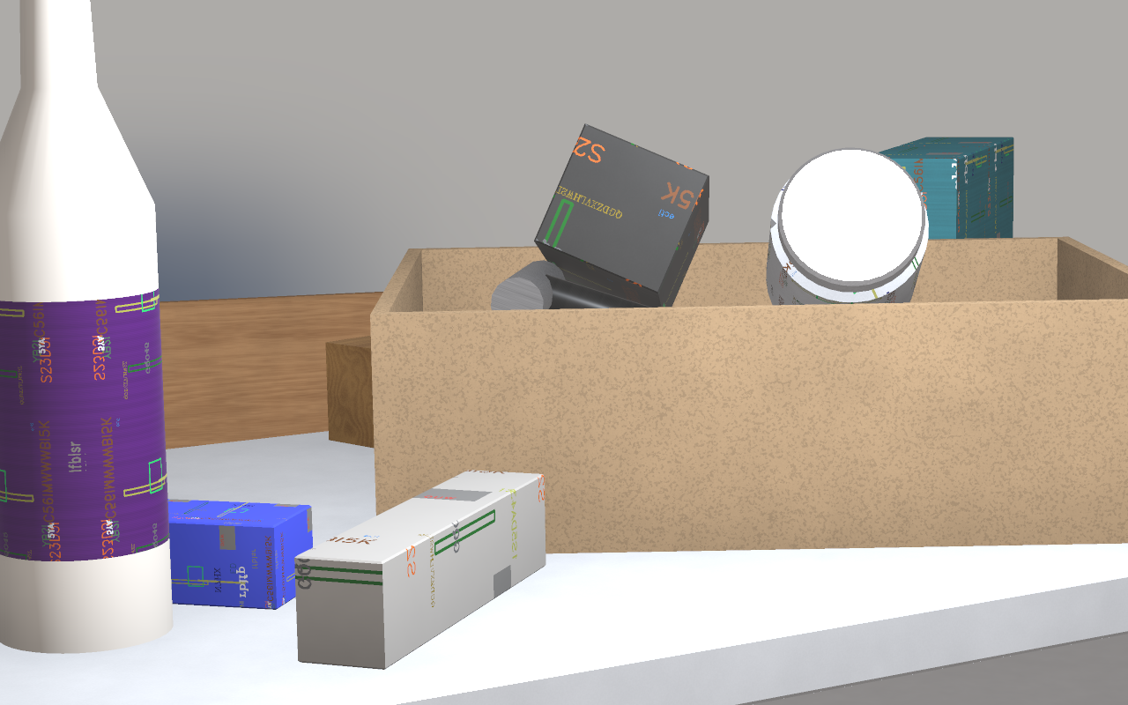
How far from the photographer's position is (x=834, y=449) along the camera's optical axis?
1.185m

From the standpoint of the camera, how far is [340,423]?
4.904ft

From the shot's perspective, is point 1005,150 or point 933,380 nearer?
point 933,380

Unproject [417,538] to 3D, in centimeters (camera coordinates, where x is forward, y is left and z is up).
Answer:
(102.9, 6.2, -7.9)

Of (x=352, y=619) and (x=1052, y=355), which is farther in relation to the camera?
(x=1052, y=355)

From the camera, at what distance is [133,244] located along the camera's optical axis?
101.9 centimetres

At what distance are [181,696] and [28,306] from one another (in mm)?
176

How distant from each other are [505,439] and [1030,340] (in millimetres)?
259

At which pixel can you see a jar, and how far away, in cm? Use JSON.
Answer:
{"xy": [847, 232], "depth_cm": 128.0}

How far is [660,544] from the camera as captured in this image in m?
1.192

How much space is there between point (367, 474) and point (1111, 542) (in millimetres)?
433

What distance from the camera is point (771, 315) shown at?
1175mm

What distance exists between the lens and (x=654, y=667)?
39.77 inches

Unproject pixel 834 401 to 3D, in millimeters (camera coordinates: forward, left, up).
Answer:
(1182, -132, -24)

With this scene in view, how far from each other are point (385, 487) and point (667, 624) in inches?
7.61

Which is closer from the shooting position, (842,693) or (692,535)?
(692,535)

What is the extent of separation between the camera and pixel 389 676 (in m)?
0.985

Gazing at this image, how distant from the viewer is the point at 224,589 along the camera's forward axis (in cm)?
109.8
